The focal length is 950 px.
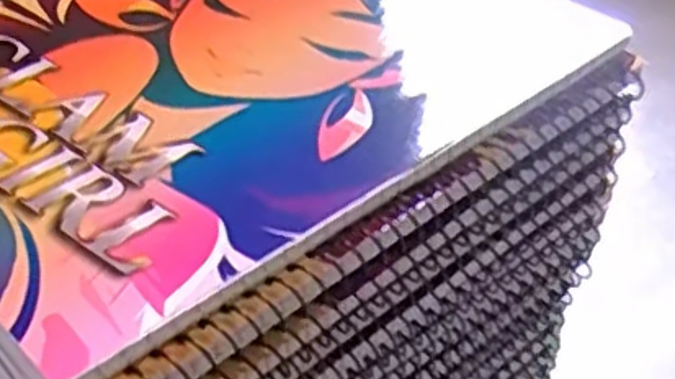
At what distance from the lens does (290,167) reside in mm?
240

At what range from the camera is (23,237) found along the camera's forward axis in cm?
21.9

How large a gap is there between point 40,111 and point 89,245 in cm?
5.5

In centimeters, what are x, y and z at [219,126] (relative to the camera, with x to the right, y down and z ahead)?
(-3.2, -1.7, 25.1)

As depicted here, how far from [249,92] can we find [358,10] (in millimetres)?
56

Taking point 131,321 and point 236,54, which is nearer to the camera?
point 131,321

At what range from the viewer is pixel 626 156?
0.56 metres

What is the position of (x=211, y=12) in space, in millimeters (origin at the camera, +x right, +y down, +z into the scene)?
(-40, -56, 295)

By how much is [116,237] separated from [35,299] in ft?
0.08

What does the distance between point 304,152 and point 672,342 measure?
296 millimetres

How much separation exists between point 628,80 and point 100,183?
0.16 m

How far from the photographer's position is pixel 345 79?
27.1cm

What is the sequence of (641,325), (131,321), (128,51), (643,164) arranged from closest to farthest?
(131,321), (128,51), (641,325), (643,164)

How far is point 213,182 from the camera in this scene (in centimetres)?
23.6

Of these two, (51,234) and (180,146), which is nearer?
(51,234)

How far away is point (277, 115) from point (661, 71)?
440mm

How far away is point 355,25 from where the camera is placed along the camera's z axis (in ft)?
0.96

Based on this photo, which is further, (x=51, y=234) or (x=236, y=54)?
(x=236, y=54)

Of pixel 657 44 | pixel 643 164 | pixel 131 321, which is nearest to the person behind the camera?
pixel 131 321

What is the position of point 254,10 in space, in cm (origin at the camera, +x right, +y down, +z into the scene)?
(-2.6, -5.7, 29.7)

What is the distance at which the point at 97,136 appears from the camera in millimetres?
247

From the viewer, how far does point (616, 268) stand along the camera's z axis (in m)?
0.50

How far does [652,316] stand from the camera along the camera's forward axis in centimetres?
48.3
